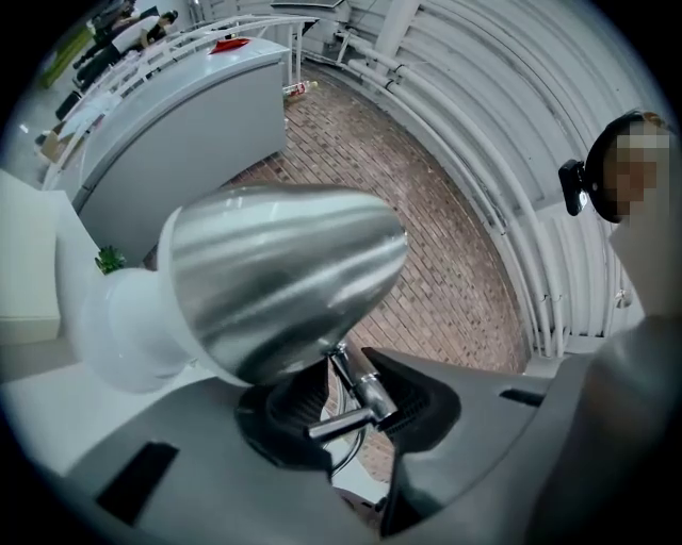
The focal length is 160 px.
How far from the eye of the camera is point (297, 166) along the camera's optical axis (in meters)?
0.881

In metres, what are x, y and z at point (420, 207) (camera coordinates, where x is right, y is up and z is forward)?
(0.550, 0.454, 1.034)

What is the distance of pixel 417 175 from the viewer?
1.073 meters

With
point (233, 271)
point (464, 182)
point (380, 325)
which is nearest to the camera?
point (233, 271)

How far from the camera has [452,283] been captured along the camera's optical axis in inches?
40.25

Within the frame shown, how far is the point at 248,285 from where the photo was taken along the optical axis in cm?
5.0

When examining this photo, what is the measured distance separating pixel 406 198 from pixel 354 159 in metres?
0.450

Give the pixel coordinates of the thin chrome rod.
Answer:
(358, 393)

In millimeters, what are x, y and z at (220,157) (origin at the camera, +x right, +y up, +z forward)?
(-573, 535, 549)

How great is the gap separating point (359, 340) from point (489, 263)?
1.345 meters

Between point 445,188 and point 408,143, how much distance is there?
0.509 meters

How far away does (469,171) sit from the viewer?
3.192 feet

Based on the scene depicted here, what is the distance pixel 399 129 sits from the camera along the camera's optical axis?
3.670 feet

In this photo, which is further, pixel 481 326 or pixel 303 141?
pixel 481 326

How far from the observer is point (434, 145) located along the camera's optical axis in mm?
1091

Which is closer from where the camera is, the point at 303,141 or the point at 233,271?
the point at 233,271

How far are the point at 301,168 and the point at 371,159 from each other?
1.646 feet

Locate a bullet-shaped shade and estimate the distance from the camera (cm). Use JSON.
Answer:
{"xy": [277, 278], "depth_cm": 5.3}

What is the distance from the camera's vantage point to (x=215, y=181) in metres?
0.650
